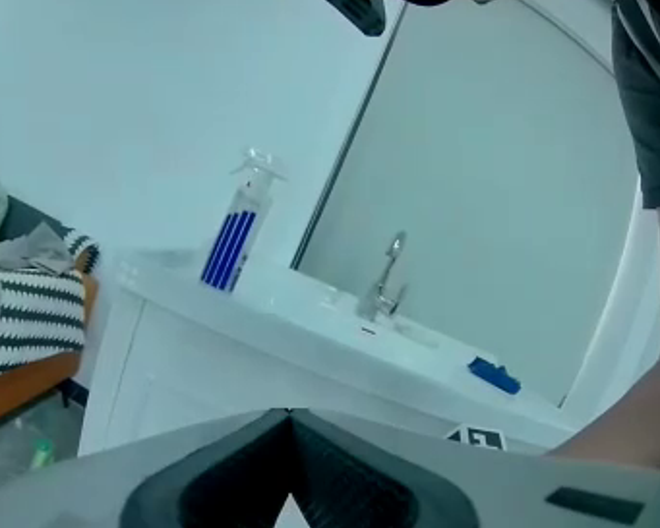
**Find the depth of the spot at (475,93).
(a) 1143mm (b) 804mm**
(a)

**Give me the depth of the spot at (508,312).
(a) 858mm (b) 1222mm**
(b)

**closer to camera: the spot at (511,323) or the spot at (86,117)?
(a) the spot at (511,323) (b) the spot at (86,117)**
(b)

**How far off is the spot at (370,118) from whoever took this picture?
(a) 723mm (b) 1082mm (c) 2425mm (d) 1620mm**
(b)

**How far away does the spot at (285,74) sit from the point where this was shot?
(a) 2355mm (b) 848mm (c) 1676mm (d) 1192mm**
(b)

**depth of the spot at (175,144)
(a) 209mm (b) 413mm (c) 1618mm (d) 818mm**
(d)

